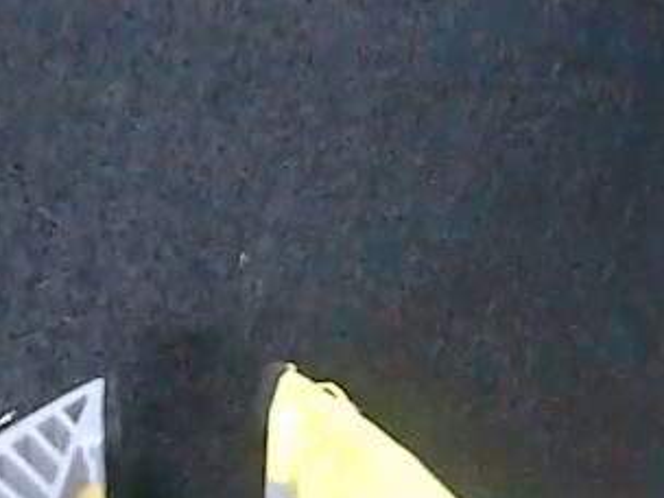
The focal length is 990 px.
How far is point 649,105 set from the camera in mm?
161

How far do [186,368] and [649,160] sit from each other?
7.7cm

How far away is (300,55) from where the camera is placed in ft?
0.479

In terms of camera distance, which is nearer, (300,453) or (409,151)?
(300,453)

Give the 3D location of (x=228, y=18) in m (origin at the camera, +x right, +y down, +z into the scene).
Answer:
(-0.015, -0.033, 0.143)

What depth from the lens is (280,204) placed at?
0.145 metres

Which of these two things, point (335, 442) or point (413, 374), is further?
point (413, 374)

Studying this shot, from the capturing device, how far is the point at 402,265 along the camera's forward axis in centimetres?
15.0

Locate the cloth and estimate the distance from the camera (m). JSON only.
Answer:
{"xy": [149, 12], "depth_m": 0.140}

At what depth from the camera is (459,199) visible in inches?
6.02

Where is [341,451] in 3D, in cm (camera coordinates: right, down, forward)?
(0.1, 2.4, 11.9)

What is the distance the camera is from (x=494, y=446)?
154 millimetres

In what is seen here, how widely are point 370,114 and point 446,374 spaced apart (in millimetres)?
40

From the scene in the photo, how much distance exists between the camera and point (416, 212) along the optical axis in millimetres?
151

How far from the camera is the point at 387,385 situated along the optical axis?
0.149 metres

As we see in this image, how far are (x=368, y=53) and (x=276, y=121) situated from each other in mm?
17

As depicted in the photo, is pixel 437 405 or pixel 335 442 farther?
pixel 437 405
